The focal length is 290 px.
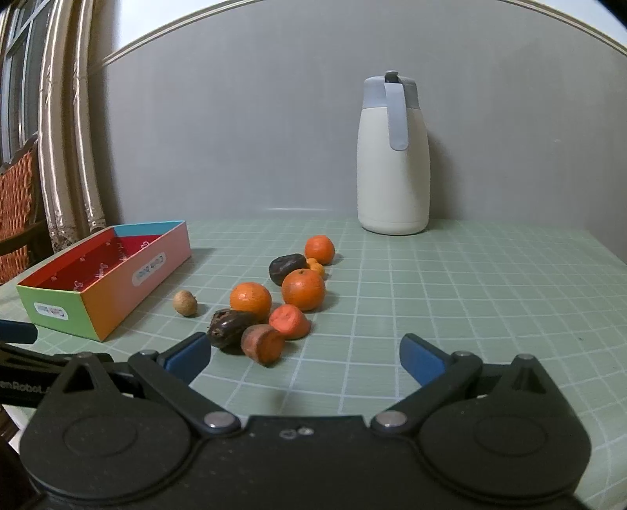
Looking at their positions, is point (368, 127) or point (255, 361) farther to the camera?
point (368, 127)

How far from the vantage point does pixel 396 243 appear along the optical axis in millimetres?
447

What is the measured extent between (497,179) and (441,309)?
41.9 centimetres

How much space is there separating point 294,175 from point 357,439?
2.009 ft

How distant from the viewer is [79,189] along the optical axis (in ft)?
2.269

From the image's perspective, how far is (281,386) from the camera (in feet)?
0.651

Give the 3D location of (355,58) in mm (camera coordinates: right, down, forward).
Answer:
(100, -426, 481)

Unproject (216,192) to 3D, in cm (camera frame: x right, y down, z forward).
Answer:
(-22.0, -18.1, 67.8)

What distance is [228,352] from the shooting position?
23.5 cm

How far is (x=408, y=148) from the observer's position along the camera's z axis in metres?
0.411

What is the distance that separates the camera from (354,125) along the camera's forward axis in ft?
1.776

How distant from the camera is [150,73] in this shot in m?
0.588

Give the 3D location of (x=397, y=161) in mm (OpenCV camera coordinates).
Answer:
(143, -165, 422)

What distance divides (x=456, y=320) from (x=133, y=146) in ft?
2.869

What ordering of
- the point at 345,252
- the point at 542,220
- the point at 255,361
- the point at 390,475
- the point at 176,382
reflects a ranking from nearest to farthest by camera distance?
the point at 390,475, the point at 176,382, the point at 255,361, the point at 345,252, the point at 542,220

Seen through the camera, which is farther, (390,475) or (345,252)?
(345,252)

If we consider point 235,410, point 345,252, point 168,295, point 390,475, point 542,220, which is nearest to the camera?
point 390,475

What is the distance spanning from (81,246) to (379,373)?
48.0cm

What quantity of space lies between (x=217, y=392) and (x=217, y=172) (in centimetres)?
58.2

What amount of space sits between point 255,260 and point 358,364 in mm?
254

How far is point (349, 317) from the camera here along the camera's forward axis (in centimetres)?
27.5

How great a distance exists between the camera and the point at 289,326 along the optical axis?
242 millimetres

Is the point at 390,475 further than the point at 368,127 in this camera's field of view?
No
